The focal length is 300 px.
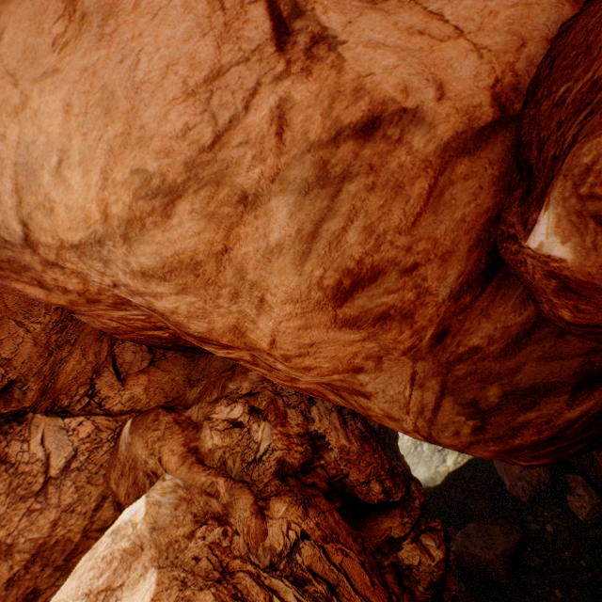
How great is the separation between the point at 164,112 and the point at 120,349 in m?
15.4

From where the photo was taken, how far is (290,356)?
738cm

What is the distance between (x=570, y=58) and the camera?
444cm

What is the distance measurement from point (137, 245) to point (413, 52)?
6.20m

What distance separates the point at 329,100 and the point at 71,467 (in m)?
17.1

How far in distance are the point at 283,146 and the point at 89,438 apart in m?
15.8

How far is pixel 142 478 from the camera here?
39.0 ft

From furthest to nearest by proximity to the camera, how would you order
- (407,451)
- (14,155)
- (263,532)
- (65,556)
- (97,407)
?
(407,451), (97,407), (65,556), (263,532), (14,155)

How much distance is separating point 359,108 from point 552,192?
10.8 ft

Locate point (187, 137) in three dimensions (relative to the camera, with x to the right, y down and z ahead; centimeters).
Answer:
(-208, -300, 553)

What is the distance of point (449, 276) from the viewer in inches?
243

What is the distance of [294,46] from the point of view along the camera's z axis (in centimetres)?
551

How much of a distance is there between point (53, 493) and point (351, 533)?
12247 millimetres

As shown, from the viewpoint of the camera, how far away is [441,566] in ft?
39.6

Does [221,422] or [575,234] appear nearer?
[575,234]

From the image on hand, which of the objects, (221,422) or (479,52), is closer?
(479,52)

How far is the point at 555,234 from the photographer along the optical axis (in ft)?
14.7

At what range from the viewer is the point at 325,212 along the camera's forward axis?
5.59 m

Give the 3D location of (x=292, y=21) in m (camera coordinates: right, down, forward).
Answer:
(-0.17, -5.25, 5.65)

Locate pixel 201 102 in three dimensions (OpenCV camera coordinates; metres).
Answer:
(-1.82, -3.64, 5.53)

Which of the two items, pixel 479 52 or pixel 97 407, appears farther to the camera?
pixel 97 407

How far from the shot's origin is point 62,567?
1188 cm

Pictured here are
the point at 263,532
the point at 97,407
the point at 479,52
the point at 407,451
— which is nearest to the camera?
the point at 479,52
